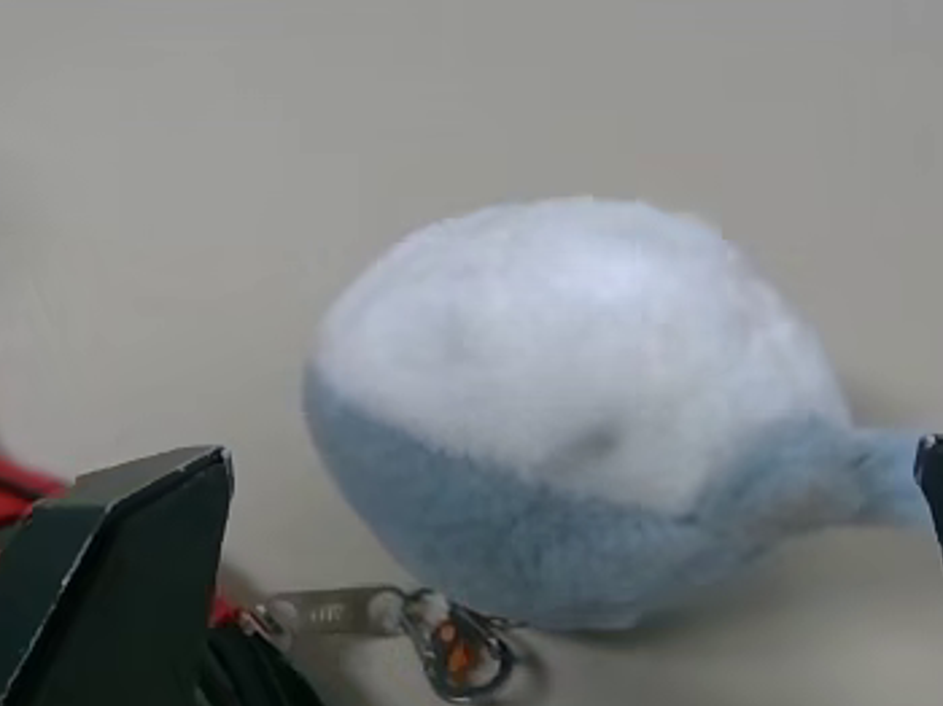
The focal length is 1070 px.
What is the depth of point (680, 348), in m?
0.131
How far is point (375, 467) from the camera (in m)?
0.150
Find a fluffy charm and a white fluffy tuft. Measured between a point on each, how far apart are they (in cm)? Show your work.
Fluffy charm: at (575, 410), depth ~ 13.3 cm
White fluffy tuft: at (586, 343), depth ~ 13.5 cm
Offset across the image ~ 0.9 cm
Depth offset = 13.5 - 13.3 = 0.2 cm
Total distance = sqrt(offset across the image**2 + depth offset**2) = sqrt(0.9**2 + 0.2**2) = 0.9 cm
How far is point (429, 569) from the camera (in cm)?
15.4
